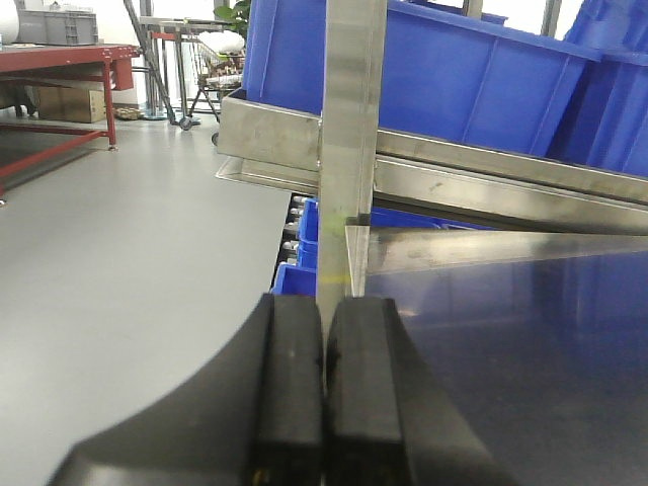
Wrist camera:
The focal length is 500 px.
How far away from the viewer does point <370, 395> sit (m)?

Approximately 0.082 m.

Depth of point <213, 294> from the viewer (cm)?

Roughly 181.1 cm.

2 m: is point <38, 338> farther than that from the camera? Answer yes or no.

No.

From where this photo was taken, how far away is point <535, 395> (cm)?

Around 30.5 cm.

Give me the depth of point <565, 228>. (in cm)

I'd estimate 61.5 cm.

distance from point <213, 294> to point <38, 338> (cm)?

roughly 55.5 cm

